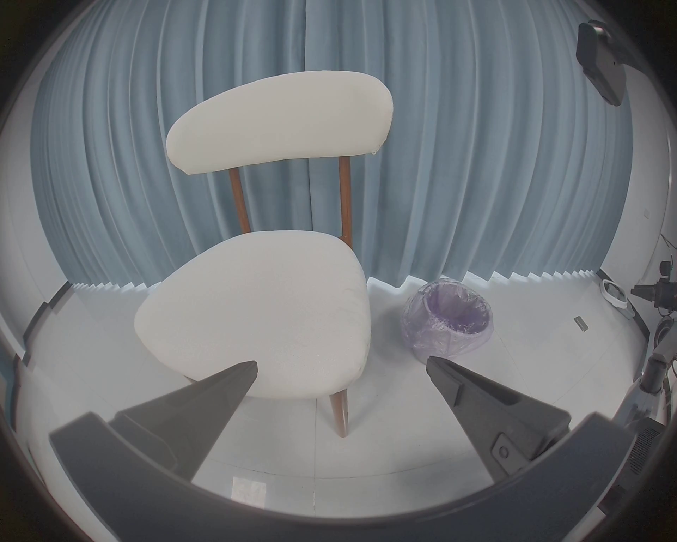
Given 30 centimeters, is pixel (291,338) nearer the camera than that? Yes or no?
Yes

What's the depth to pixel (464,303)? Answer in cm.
Measured from the camera, pixel (464,303) is 54.3 centimeters away.

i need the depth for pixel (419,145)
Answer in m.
The distance from the camera to pixel (419,145) is 0.515 meters.

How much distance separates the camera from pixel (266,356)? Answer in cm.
Pixel (266,356) lies at roughly 17.9 centimeters from the camera.

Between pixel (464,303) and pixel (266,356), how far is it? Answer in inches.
Pixel (266,356) and pixel (464,303) are 24.6 inches apart.

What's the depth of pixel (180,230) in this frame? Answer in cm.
Measured from the camera, pixel (180,230) is 67.6 centimeters away.

